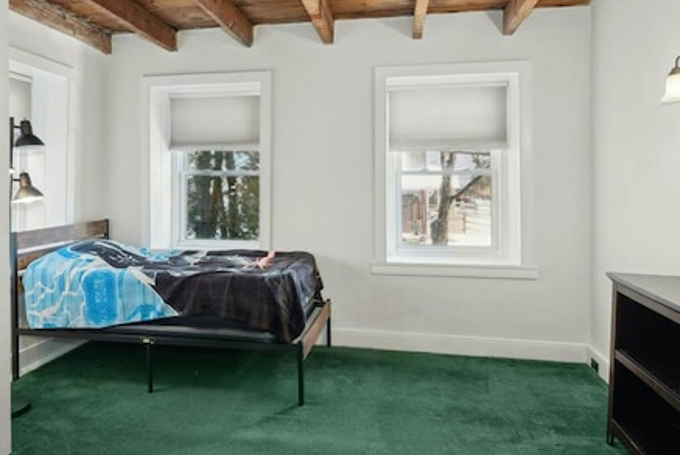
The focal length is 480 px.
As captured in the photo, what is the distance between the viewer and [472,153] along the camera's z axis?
381 centimetres

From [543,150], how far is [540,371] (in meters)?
1.57

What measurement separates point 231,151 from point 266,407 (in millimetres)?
2240

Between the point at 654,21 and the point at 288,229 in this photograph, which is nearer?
the point at 654,21

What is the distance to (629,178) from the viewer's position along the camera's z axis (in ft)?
9.78

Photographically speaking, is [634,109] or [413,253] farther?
[413,253]

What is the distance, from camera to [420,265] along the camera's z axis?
368 cm

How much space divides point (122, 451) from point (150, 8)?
9.76 feet

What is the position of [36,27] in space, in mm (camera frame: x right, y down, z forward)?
(-2112, -1389, 3240)

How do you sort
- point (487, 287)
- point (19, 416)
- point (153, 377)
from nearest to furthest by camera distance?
1. point (19, 416)
2. point (153, 377)
3. point (487, 287)

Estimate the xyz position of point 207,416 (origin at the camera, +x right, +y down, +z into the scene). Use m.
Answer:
(-0.73, 1.03, 2.55)

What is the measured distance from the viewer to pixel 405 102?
380cm

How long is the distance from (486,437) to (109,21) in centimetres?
382

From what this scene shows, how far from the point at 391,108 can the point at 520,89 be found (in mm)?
937

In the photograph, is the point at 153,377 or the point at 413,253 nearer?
the point at 153,377

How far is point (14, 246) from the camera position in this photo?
2835 millimetres

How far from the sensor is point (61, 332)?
9.52 feet

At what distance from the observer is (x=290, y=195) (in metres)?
3.82

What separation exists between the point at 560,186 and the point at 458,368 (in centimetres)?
151

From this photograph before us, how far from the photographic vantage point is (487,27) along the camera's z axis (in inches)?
143

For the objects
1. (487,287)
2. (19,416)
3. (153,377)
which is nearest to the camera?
(19,416)

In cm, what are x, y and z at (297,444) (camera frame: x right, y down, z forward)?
(-21, 105, 228)

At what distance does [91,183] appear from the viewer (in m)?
3.84
